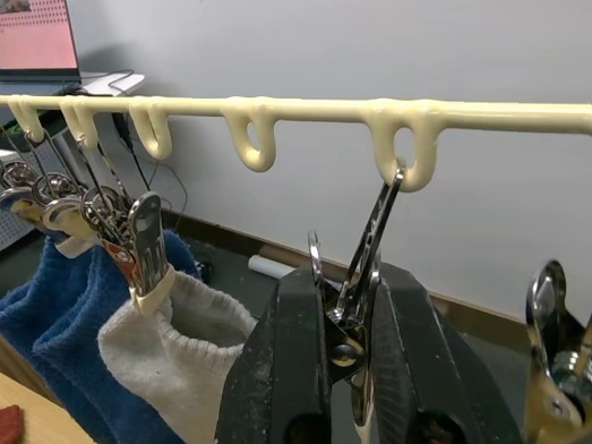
The surface at (163, 272) is how far from the camera?
A) 33 cm B) 15 cm C) 7 cm D) 72 cm
B
The surface at (44, 31) is how far from the camera?
A) 112 cm B) 62 cm C) 19 cm D) 34 cm
A
The empty clip at pixel (365, 264) is how far from the camera?
A) 18 cm B) 9 cm
B
The surface at (19, 3) is how far from the camera?
A) 70 cm B) 44 cm C) 112 cm
C
